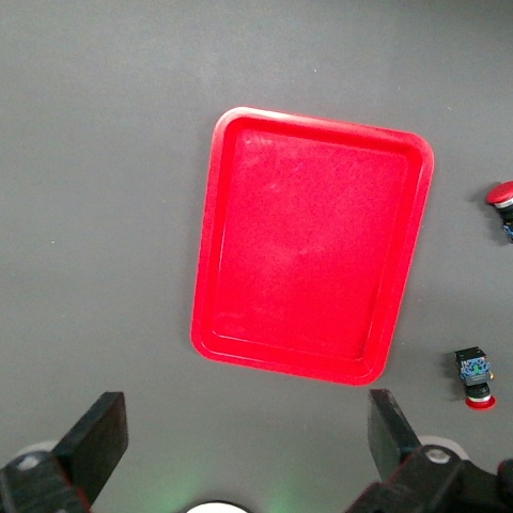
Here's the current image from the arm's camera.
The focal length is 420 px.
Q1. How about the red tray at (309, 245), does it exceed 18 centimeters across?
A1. Yes.

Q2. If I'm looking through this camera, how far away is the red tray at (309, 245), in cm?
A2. 54.8

